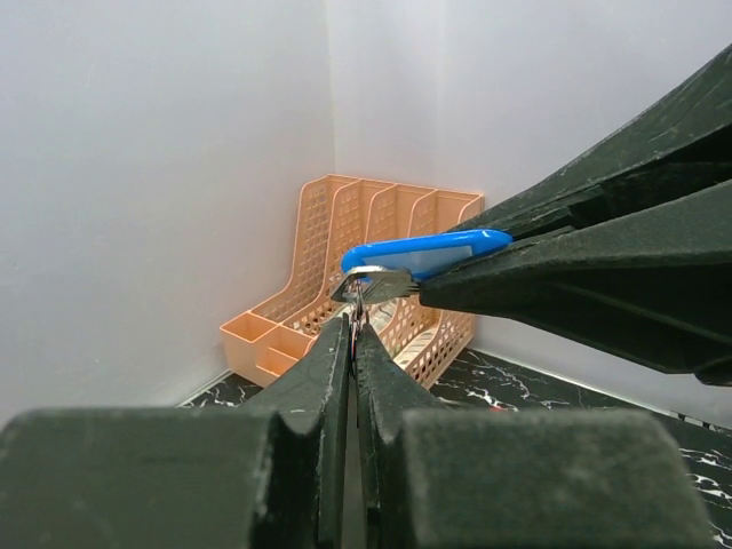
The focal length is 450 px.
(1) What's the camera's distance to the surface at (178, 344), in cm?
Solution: 72.4 cm
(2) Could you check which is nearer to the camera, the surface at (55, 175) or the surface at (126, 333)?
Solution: the surface at (55, 175)
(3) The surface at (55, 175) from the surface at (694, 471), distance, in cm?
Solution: 87.2 cm
